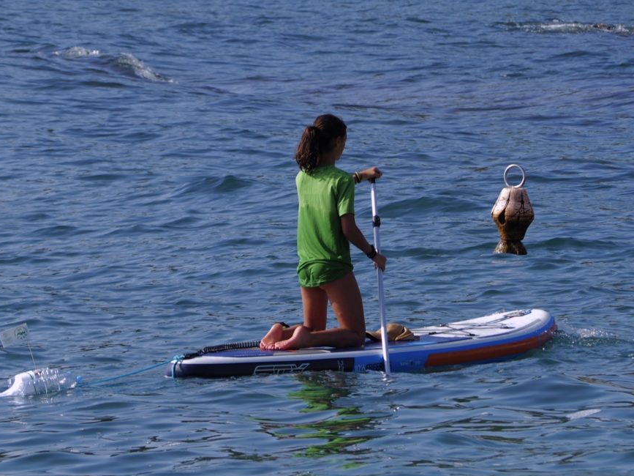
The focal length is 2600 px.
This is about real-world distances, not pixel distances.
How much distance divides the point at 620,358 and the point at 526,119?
21658 millimetres

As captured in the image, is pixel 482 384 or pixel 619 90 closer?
pixel 482 384

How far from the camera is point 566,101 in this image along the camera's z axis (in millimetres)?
42910

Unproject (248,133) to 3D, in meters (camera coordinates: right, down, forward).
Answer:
(-1.04, -1.59, 39.73)

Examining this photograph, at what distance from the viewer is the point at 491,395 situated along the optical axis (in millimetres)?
17413

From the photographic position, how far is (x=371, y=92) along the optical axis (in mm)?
45618

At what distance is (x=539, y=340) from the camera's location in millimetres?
19550

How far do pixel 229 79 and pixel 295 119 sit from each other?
22.8 feet

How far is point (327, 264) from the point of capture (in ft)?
59.7

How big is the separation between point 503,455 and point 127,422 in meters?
2.99

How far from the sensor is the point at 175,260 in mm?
26840

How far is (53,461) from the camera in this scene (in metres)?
15.1

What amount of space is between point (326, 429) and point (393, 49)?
38.4m

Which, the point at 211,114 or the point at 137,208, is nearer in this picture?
the point at 137,208

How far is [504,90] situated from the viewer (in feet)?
149

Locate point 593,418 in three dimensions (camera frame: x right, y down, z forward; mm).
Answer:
(1711, 1116, 16092)

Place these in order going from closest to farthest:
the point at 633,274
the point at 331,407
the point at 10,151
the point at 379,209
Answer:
the point at 331,407
the point at 633,274
the point at 379,209
the point at 10,151

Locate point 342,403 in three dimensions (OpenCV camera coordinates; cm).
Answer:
(17, 108, 1709)

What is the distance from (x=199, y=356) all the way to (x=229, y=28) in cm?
4085

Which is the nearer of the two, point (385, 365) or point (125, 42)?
point (385, 365)

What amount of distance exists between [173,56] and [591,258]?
27.5 m

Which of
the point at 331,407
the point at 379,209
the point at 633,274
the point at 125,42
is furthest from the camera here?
the point at 125,42

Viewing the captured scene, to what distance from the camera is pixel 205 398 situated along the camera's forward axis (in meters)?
17.6
